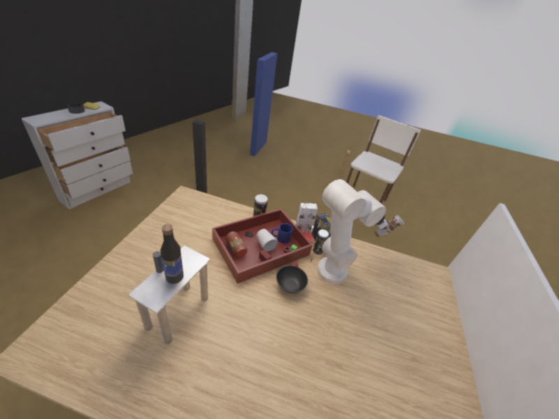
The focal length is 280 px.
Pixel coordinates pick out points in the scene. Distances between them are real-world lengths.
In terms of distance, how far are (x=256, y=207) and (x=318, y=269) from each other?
46.7 centimetres

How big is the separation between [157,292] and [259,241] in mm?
583

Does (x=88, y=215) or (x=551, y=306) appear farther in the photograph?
(x=88, y=215)

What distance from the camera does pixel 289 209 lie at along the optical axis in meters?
2.829

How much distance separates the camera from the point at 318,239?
1382 millimetres

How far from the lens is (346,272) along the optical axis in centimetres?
134.0

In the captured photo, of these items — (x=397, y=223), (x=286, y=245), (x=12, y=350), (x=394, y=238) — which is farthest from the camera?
(x=394, y=238)

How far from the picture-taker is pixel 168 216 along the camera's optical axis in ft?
4.947

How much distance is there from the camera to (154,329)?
41.26 inches

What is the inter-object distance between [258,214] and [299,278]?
435mm

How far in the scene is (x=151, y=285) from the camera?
92.5 cm

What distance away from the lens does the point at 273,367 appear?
1.003m

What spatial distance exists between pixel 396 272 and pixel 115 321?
126.0 centimetres

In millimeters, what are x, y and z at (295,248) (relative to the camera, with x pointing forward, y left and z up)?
(1404, -81, -192)

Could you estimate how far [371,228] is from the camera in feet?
9.123

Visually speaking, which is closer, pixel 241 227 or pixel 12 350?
pixel 12 350

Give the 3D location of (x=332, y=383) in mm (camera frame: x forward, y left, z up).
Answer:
(990, -187, -609)
